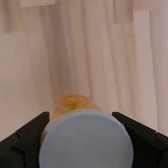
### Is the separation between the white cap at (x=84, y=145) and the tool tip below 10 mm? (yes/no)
No

